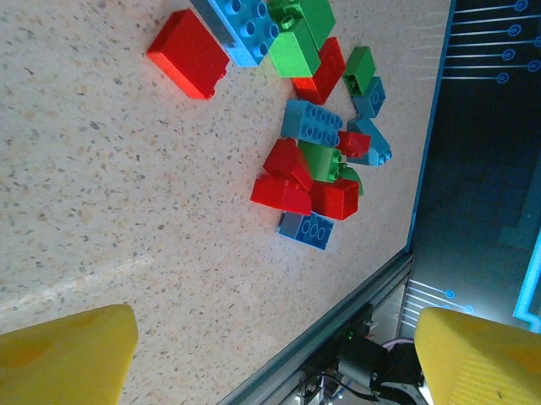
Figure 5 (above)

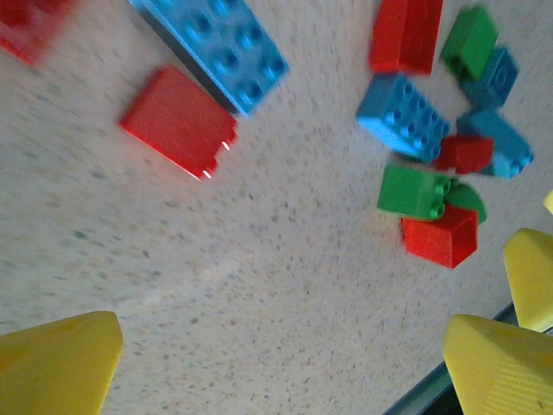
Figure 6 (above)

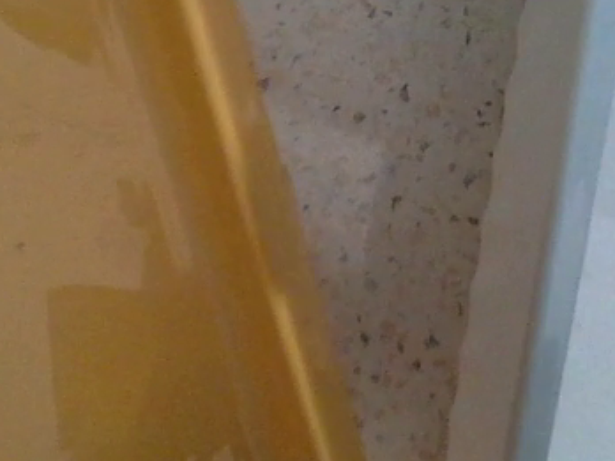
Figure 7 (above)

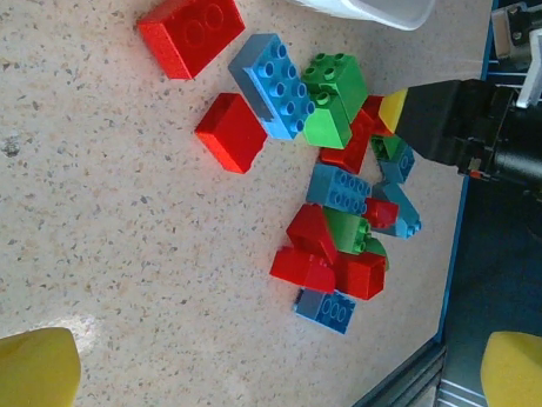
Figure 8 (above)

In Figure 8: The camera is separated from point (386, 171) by 45.0 centimetres.
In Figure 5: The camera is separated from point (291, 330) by 38.0 centimetres.
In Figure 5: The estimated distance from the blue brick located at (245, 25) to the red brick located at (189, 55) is 4.1 centimetres.
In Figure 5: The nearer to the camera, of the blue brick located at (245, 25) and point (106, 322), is point (106, 322).
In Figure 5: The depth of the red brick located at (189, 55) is 18.3 centimetres.
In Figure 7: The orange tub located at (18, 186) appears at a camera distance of 15.1 centimetres.
